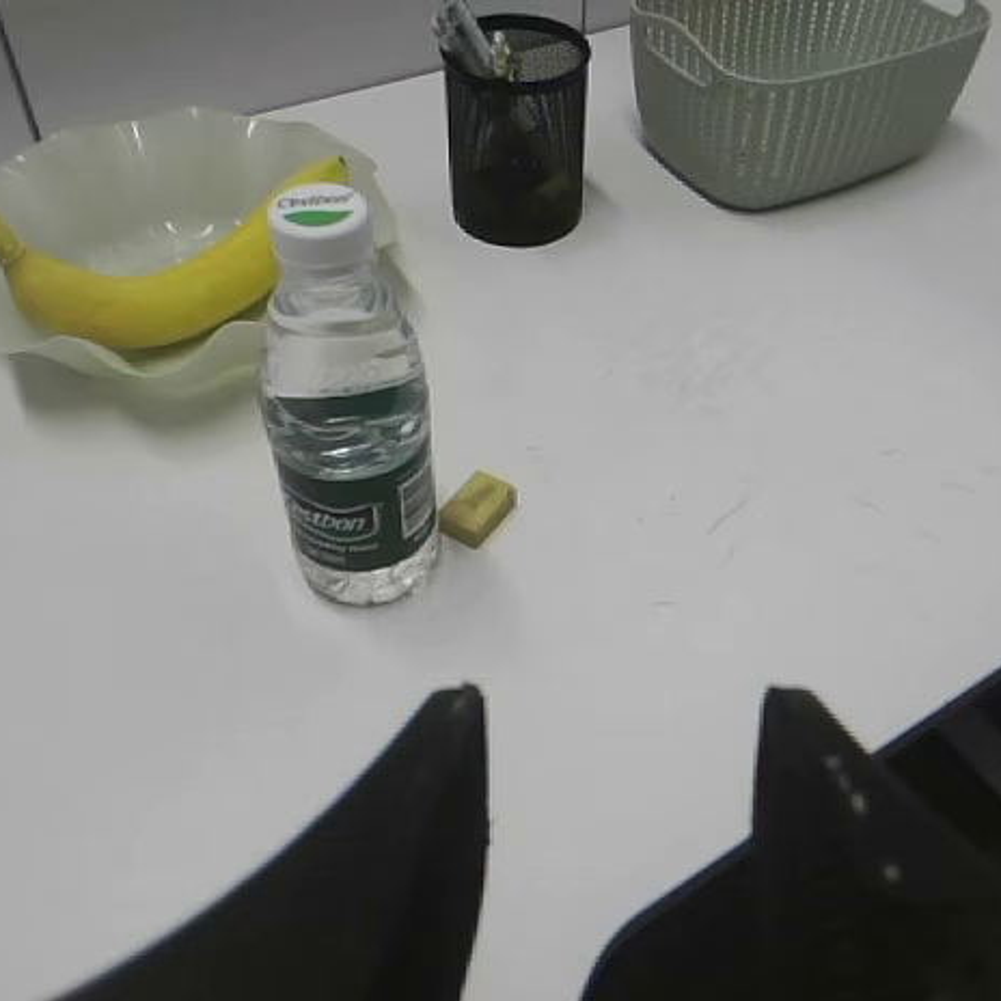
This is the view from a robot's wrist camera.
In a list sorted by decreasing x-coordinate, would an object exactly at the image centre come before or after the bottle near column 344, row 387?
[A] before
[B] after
A

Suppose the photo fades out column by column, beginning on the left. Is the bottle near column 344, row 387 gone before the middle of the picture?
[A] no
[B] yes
B

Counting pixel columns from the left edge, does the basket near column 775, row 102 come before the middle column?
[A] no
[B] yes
A

